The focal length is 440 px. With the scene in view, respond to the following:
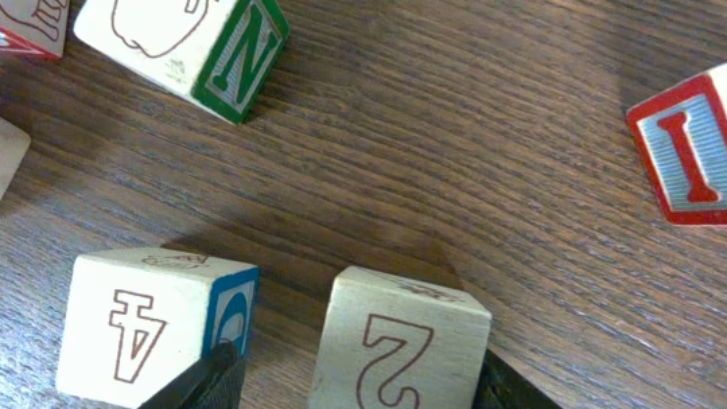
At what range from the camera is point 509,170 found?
0.113 m

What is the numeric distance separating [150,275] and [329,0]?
0.275 ft

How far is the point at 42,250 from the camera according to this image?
0.120 meters

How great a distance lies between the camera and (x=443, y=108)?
0.115 m

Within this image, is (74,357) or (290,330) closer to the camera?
(74,357)

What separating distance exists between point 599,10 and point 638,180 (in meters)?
0.045

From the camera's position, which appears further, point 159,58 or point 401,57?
point 401,57

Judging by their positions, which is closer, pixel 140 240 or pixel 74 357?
pixel 74 357

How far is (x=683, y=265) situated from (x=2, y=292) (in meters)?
0.183

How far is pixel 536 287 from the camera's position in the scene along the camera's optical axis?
111mm

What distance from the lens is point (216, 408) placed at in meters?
0.078

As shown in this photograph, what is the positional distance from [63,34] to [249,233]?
0.078 meters

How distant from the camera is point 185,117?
0.120 metres

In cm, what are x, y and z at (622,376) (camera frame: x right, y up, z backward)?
(6.4, -4.2, -10.8)

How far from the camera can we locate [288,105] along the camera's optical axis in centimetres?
11.8

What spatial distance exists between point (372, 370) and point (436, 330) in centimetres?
1.4

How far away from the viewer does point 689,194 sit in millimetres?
96

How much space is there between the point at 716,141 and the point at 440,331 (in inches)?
2.48

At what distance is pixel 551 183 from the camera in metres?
0.112

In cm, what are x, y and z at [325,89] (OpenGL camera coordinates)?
(-1.0, 3.1, -11.7)

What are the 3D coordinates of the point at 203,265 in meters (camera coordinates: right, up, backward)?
(-0.036, -0.014, -0.098)
